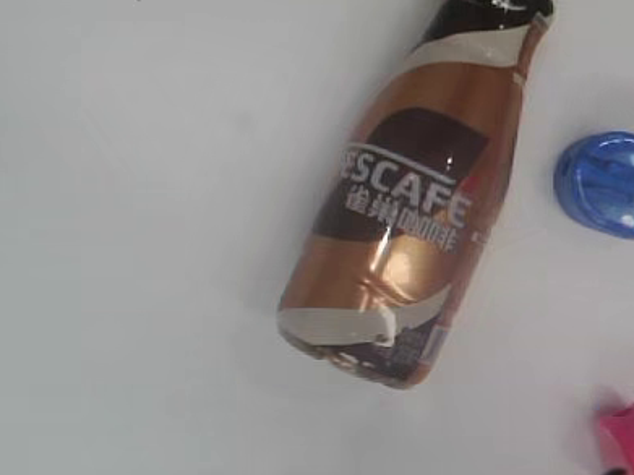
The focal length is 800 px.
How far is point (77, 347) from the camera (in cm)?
29.6
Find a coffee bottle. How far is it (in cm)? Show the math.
Location: (401, 231)
Endpoints: (355, 129), (505, 193)
Size in the image = √((505 - 355)² + (193 - 129)²) = 163 px
Actual size ≈ 5.3 cm
Depth = focal length × actual size / size in the image = 800 × 5.3 / 163 = 26.0 cm
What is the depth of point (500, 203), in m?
0.268
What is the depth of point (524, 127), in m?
0.304
